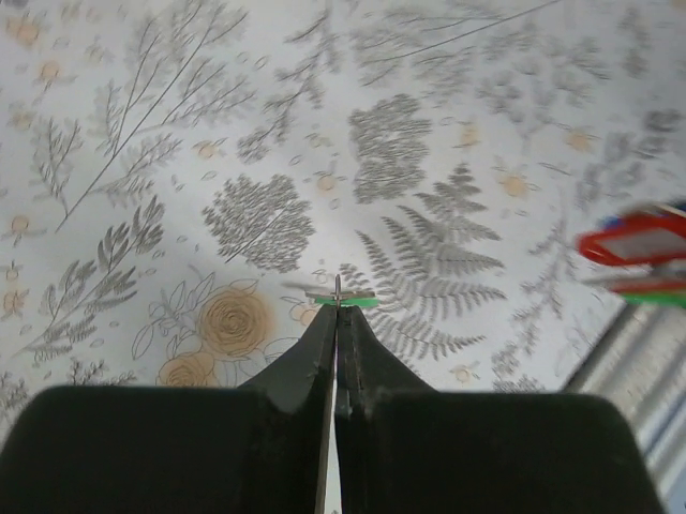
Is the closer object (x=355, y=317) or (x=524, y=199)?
(x=355, y=317)

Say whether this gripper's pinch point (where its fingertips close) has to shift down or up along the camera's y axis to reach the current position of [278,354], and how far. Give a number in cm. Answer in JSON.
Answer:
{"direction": "down", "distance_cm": 3.5}

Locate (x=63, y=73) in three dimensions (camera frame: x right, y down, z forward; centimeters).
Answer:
(-16.1, -10.8, 23.5)

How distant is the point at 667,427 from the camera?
27.1 centimetres

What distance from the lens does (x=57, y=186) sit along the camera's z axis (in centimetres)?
23.0

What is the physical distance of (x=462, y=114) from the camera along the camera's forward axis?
0.878 ft

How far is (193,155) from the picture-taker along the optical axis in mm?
242

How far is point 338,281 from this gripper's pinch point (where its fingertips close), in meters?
0.099

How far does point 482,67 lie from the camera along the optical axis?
272 mm

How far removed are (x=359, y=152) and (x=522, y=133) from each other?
4.35 inches

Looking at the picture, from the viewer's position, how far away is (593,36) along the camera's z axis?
0.286 meters

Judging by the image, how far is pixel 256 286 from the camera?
0.241 meters

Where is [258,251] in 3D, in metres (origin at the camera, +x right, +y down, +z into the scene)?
(-0.050, -0.007, 0.243)

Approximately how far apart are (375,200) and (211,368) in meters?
0.137

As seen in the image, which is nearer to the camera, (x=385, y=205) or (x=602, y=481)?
(x=602, y=481)

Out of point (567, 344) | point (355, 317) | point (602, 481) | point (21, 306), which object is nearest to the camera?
point (602, 481)

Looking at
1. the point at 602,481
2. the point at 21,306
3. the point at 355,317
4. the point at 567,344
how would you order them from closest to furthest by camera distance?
the point at 602,481 < the point at 355,317 < the point at 21,306 < the point at 567,344

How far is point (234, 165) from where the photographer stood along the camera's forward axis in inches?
9.63

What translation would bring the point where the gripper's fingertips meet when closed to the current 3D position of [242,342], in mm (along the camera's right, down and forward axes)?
(-55, 27, 88)

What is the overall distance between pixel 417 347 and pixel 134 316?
16.4cm

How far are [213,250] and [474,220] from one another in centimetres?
16.0

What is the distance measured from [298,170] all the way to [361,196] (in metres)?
0.041

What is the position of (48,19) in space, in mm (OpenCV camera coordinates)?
(-170, -139, 236)

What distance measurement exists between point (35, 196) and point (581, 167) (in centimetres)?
33.4

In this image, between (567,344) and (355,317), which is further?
(567,344)

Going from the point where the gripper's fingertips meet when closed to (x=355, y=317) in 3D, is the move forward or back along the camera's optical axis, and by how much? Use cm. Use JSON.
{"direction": "back", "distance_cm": 2.2}

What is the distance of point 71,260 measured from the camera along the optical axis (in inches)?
8.97
